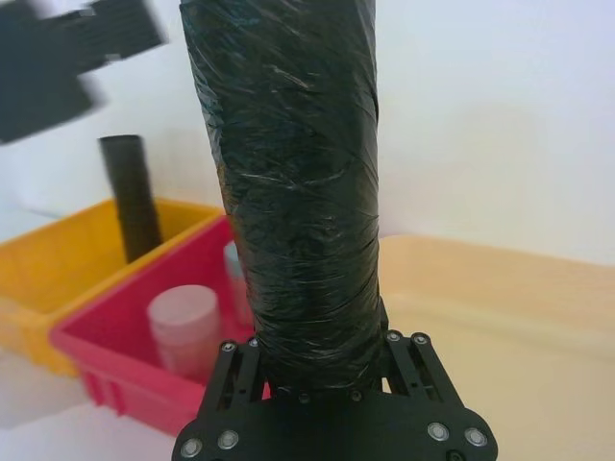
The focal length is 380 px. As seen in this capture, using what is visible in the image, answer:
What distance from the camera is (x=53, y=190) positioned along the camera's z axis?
606 millimetres

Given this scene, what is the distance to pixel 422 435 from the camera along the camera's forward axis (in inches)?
3.90

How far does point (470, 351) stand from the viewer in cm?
34.8

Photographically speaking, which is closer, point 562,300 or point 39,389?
point 39,389

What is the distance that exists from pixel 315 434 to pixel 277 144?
0.252 ft

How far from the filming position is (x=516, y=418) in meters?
0.290

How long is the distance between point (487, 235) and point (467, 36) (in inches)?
7.08

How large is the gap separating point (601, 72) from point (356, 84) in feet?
0.970

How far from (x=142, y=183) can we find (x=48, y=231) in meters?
0.131

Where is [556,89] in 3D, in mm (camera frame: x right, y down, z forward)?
(195, -111, 294)

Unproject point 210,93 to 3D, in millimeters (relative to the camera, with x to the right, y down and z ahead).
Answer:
(-22, -31, 86)

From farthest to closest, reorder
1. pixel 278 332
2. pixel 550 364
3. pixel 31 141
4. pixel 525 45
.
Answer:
pixel 31 141
pixel 550 364
pixel 525 45
pixel 278 332

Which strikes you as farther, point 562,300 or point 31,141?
point 31,141

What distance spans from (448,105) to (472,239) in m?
0.133

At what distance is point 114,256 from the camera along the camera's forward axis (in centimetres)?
49.7

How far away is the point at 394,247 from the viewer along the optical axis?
39.0 cm

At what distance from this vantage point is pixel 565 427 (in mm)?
283

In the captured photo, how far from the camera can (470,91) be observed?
12.54 inches

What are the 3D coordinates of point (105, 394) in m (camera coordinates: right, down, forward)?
(-0.155, 0.124, 0.283)

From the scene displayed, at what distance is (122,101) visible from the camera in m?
0.474

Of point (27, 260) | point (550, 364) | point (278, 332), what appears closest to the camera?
point (278, 332)

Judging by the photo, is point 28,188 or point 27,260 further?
point 28,188

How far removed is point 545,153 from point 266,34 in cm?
32.0
